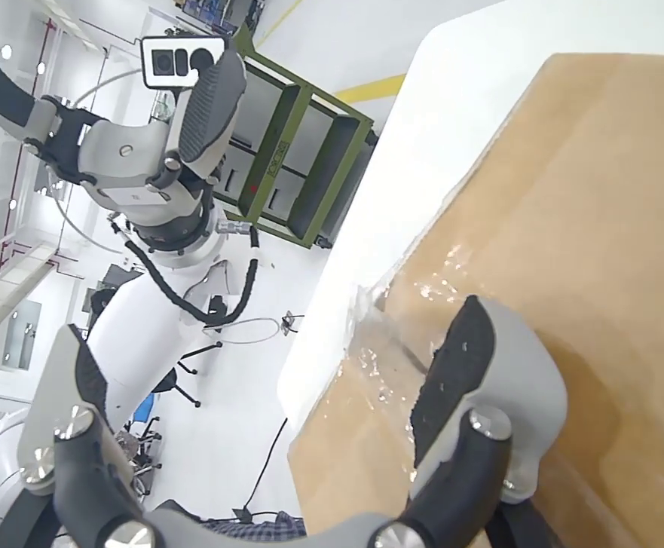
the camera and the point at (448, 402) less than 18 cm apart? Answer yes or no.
Yes.
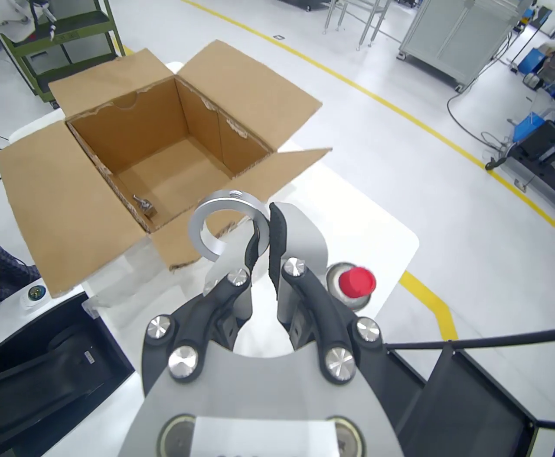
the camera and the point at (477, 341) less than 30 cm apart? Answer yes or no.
No.
